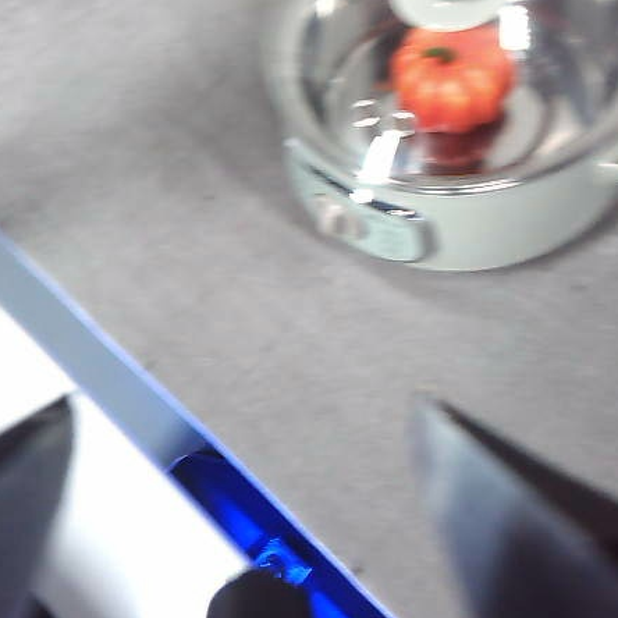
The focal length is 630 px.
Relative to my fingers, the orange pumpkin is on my right.
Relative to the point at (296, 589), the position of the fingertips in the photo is higher.
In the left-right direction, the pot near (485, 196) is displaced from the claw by 132 millimeters right.
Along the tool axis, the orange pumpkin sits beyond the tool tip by 316 millimeters.
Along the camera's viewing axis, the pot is 349 millimeters out.
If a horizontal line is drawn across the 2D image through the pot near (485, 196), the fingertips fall below it.
